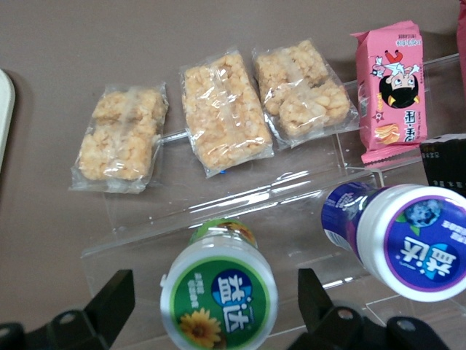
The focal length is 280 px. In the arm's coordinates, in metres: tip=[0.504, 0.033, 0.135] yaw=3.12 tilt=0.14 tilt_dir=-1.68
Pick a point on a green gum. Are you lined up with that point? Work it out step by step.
Green gum: pixel (218, 299)
Spot straight below the gripper: (218, 271)
Offset right in the image ≈ 0.002 m
Offset up in the image ≈ -0.002 m
Image right, in the arm's axes = (cos(yaw), sin(yaw)) = (cos(3.12), sin(3.12)) = (-1.000, 0.022)
Image up, in the arm's axes = (-sin(yaw), cos(yaw)) = (-0.022, -1.000)
Move = offset right * image right + offset up * image up = 0.002 * (-1.000, 0.022) + (-0.002) * (-0.022, -1.000) = (-0.002, 0.002) m
New position = tip + move = (0.504, 0.033) + (-0.002, 0.002) = (0.502, 0.035) m
Length of the move = sqrt((-0.002)^2 + 0.002^2) = 0.003 m
Lined up (within 0.02 m)? 0.003 < 0.02, so yes
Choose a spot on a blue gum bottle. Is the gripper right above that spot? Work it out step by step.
Blue gum bottle: pixel (407, 244)
Spot straight below the gripper: (218, 271)
Offset right in the image ≈ 0.089 m
Offset up in the image ≈ 0.019 m
Image right, in the arm's axes = (cos(yaw), sin(yaw)) = (cos(3.12), sin(3.12)) = (-1.000, 0.022)
Image up, in the arm's axes = (-sin(yaw), cos(yaw)) = (-0.022, -1.000)
Move = offset right * image right + offset up * image up = 0.089 * (-1.000, 0.022) + 0.019 * (-0.022, -1.000) = (-0.089, -0.017) m
New position = tip + move = (0.504, 0.033) + (-0.089, -0.017) = (0.415, 0.016) m
Length of the move = sqrt((-0.089)^2 + (-0.017)^2) = 0.091 m
Lined up (within 0.02 m)? 0.091 >= 0.02, so no
